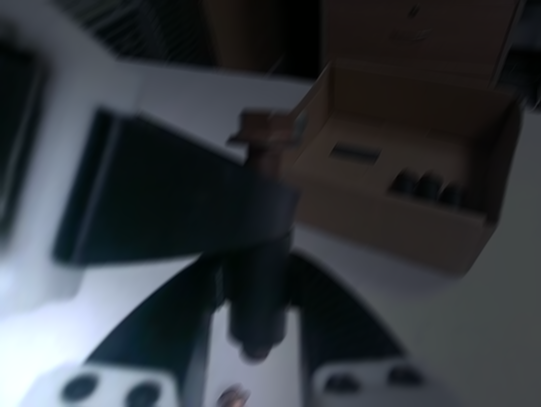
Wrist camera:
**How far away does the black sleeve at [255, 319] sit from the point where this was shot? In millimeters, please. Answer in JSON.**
{"result_mm": 131}

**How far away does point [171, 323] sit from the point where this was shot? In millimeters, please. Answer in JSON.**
{"result_mm": 97}

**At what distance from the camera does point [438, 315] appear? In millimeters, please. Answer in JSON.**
{"result_mm": 282}

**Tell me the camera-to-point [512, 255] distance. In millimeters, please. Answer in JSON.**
{"result_mm": 313}

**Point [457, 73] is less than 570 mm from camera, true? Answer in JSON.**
{"result": false}

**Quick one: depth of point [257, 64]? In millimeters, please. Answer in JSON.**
{"result_mm": 1561}

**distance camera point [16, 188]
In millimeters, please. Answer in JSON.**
{"result_mm": 65}

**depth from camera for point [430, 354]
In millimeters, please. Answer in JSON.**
{"result_mm": 262}

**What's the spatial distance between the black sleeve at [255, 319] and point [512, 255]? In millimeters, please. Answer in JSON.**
{"result_mm": 272}

